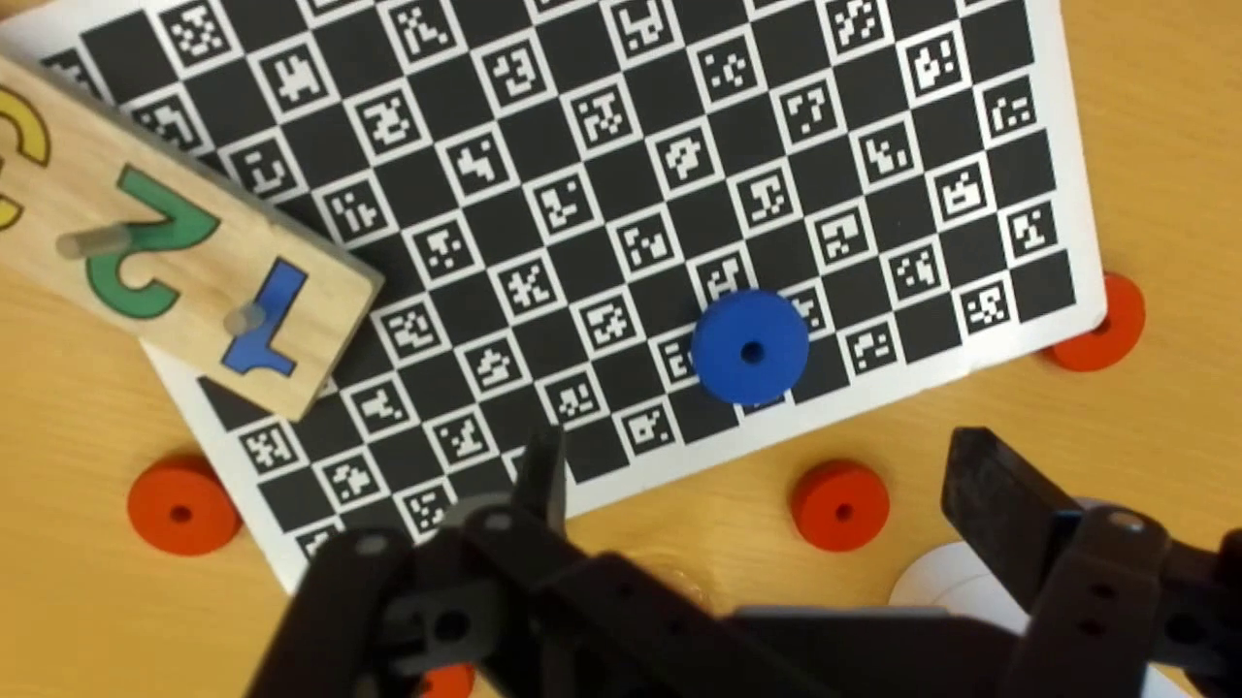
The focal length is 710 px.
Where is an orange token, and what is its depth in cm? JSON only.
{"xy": [182, 515], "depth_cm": 25.2}
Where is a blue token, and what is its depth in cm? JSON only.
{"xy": [752, 342], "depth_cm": 23.2}
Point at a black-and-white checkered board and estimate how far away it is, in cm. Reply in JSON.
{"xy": [588, 163], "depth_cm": 21.7}
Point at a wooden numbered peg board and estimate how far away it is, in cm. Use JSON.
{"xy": [221, 255], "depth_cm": 20.5}
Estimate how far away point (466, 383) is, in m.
0.234
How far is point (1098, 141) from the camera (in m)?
0.243
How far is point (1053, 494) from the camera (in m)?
0.126
